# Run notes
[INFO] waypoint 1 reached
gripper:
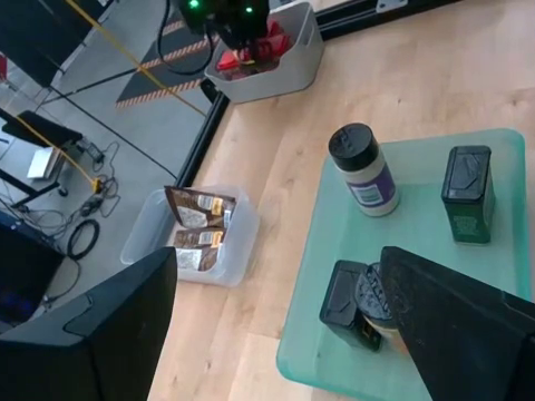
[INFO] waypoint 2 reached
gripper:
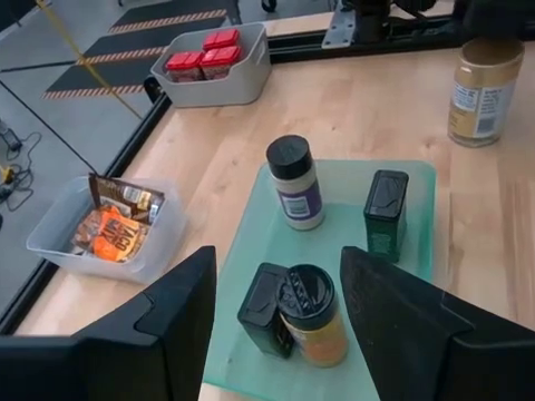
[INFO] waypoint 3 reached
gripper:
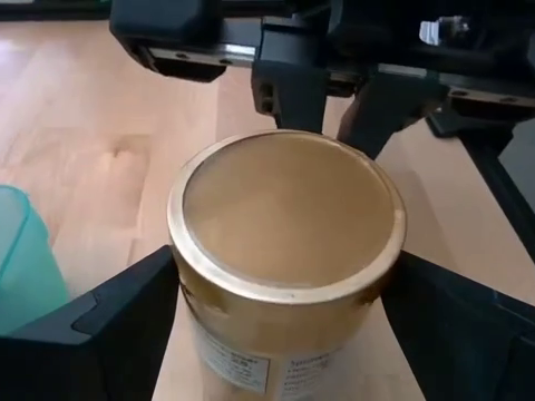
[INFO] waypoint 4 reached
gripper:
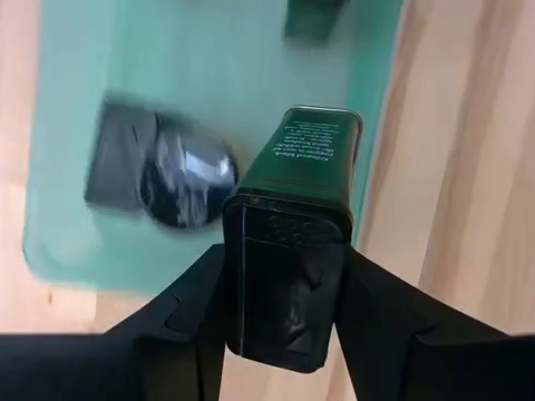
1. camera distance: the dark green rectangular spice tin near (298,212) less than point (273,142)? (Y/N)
Y.
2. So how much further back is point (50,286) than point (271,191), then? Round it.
~18 cm.
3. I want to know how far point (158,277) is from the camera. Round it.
~27 cm.
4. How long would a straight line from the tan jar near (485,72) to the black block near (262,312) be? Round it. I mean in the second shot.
~33 cm.
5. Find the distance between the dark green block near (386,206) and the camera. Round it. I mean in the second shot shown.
~33 cm.
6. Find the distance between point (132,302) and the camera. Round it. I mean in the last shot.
~27 cm.
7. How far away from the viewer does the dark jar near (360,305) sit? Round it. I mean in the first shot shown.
~28 cm.
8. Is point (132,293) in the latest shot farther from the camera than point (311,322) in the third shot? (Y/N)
Y.
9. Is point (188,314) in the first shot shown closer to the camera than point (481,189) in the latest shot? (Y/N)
N.
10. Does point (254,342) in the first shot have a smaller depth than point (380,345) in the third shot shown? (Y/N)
N.
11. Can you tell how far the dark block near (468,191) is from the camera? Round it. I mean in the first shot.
~31 cm.
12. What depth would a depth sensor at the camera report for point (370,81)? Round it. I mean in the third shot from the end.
~59 cm.
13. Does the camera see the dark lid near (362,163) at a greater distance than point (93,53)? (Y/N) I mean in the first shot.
N.
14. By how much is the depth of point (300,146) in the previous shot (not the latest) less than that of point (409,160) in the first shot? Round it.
30 cm.
